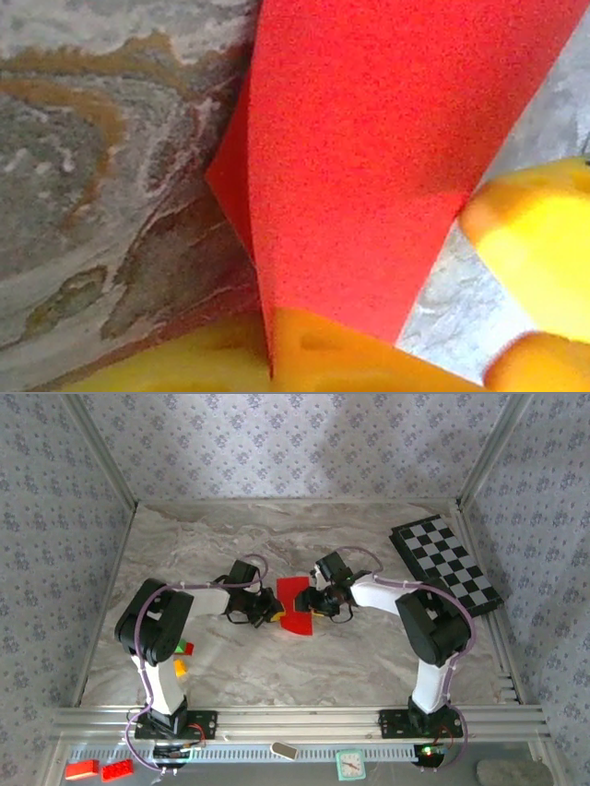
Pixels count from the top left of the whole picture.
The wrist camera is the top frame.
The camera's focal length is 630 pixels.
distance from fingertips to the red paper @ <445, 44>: 5.3 cm
